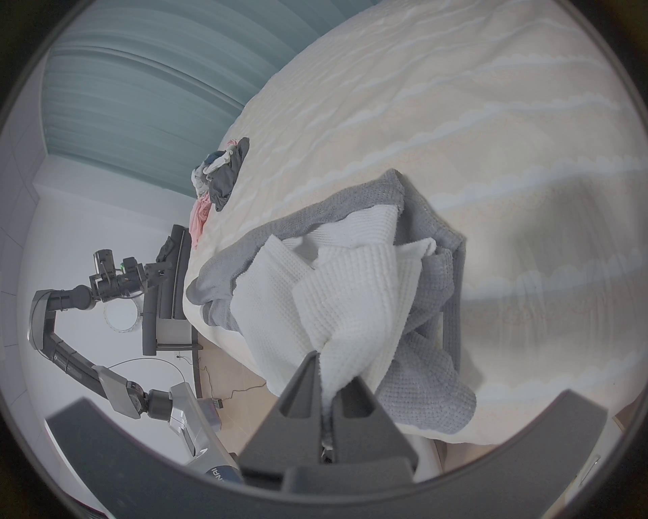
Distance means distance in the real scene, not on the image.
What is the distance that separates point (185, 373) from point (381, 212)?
2.987 m

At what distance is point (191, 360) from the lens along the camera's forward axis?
72.78 inches

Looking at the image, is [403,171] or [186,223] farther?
[186,223]

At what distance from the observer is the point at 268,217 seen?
11.90 inches

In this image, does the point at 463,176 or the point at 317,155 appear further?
the point at 317,155

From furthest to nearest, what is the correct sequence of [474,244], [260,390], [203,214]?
[260,390] > [203,214] > [474,244]

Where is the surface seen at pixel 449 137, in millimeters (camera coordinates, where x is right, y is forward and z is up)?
(121, 121, 116)

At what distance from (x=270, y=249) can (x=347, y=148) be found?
0.167 meters

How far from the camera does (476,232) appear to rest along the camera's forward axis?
0.105 m

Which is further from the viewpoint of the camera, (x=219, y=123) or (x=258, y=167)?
(x=219, y=123)

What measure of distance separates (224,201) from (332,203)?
1.734ft

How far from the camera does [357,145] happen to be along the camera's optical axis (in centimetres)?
19.4

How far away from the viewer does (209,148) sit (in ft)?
4.666

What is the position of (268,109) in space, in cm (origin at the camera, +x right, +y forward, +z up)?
(-21.6, 53.4, 58.8)

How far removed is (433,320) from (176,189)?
2909 mm

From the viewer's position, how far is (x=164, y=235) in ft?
6.003

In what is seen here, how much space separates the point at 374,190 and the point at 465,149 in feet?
0.320

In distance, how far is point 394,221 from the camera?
4.59 inches

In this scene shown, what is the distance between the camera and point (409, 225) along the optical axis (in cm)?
13.5

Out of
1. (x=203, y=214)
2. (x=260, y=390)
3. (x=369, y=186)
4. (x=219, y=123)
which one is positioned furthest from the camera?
(x=219, y=123)

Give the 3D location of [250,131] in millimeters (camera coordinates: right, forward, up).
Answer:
(-314, 610, 553)

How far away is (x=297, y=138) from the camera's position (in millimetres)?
298

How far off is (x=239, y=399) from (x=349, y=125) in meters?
1.797
